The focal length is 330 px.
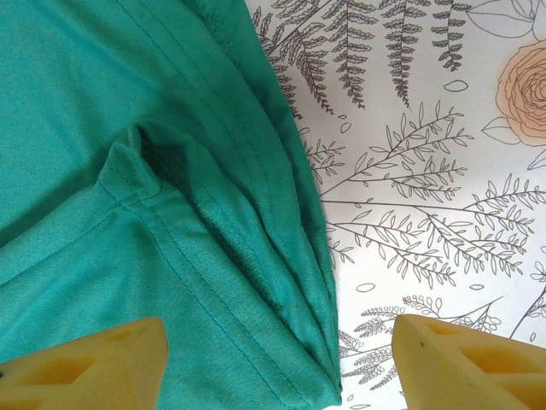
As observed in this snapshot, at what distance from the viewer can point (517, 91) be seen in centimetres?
13.1

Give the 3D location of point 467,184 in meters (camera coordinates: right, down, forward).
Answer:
(0.079, -0.009, 0.136)

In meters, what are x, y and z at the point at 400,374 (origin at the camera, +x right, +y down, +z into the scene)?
(0.034, 0.046, 0.090)

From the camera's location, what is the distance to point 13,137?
0.14 m

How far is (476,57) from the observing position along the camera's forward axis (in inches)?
5.12

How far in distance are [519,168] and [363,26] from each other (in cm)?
8.6

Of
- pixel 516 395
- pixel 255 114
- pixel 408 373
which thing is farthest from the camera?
pixel 255 114

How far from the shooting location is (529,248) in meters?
0.14

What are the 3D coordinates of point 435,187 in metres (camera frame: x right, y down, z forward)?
(0.066, -0.007, 0.137)

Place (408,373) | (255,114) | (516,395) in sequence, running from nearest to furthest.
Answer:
(516,395)
(408,373)
(255,114)

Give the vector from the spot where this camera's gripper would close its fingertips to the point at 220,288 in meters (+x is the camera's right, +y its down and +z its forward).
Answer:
(-0.024, -0.001, 0.045)

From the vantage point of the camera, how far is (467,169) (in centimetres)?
13.5

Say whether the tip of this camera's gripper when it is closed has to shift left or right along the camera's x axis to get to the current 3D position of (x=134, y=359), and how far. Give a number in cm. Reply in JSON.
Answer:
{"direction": "left", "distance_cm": 3.3}

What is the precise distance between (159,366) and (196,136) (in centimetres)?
8.4

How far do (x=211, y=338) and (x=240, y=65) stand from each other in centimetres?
11.3

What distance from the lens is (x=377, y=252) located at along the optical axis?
14.1 cm

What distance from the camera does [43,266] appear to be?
133mm

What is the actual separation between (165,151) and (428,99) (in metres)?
0.11

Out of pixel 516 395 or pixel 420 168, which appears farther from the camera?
pixel 420 168

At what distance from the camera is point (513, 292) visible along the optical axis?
141mm

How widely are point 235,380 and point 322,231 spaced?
7.4 centimetres

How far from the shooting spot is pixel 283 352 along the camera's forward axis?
0.14 m

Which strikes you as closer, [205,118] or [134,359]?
[134,359]

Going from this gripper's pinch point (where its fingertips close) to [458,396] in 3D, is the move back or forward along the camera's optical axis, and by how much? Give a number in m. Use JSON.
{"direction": "back", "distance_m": 0.031}

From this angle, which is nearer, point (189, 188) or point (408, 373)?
point (408, 373)

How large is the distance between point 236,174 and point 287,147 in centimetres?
2.3

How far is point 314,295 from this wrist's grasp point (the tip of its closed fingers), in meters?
0.04
